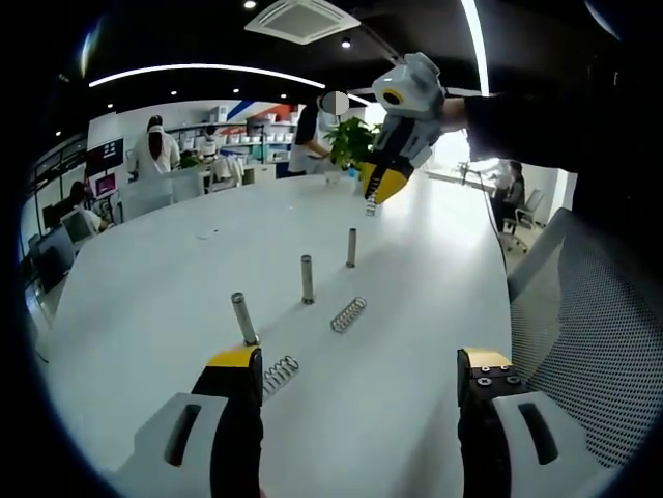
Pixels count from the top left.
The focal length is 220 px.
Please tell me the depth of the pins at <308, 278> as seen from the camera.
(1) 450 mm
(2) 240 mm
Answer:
2
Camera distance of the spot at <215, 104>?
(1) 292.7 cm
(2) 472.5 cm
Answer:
1
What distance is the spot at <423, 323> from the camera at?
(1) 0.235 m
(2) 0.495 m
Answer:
1
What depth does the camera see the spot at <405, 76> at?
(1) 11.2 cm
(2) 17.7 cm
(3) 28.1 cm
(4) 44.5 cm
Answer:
2
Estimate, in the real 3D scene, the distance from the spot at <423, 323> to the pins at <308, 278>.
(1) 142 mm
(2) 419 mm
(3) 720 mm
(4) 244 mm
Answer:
1
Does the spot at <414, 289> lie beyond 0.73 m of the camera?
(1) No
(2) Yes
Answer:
1
